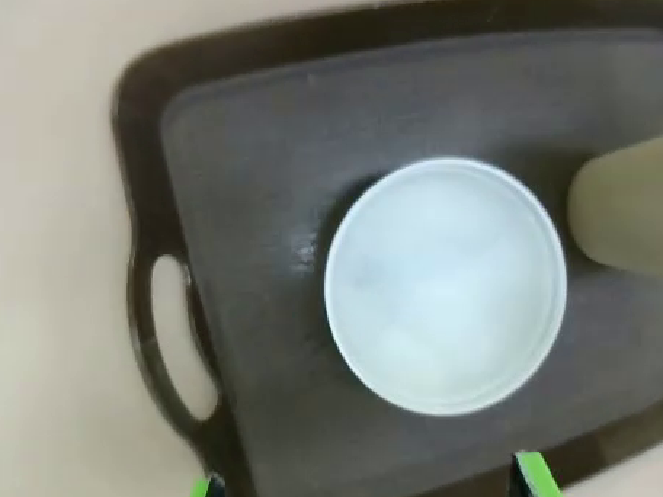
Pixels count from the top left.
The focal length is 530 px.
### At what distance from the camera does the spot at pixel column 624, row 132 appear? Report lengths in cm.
Depth: 32.4 cm.

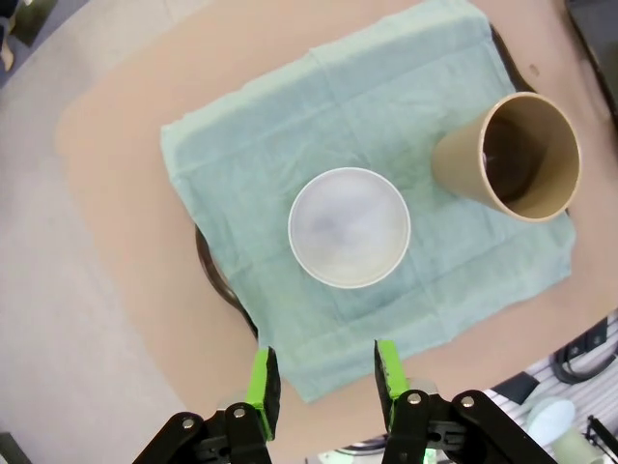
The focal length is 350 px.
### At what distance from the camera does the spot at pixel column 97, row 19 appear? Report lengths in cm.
Depth: 102.4 cm.

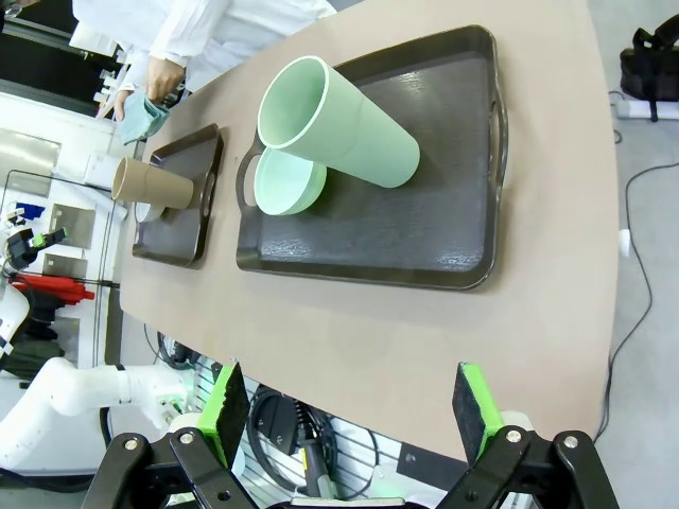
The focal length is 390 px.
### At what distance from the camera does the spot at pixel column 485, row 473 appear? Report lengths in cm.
Depth: 7.7 cm.

